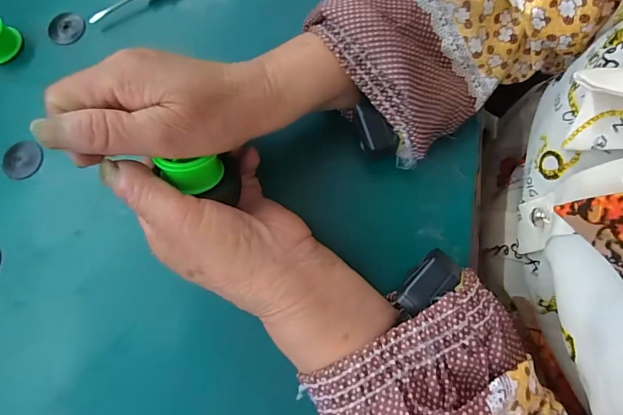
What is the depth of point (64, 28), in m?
0.297
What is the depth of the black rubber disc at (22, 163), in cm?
26.8
